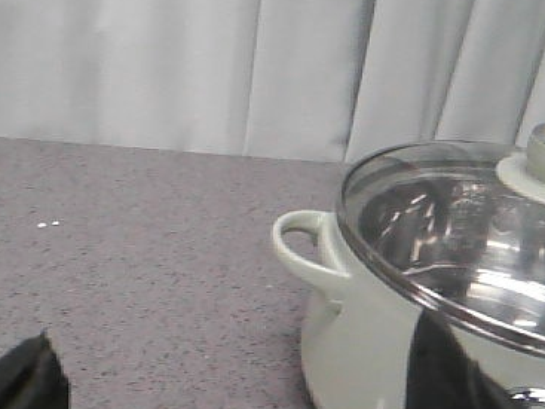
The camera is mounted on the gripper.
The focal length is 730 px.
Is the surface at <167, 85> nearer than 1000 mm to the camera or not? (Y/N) Y.
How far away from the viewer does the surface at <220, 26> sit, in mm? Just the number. 742
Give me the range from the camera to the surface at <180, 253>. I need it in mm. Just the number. 615
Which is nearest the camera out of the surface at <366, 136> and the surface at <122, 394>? surface at <122, 394>
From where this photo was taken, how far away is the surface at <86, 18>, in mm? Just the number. 730
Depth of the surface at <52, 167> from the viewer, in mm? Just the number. 733
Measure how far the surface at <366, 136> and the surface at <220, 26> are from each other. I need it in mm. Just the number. 199
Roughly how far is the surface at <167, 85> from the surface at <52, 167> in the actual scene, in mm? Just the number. 147
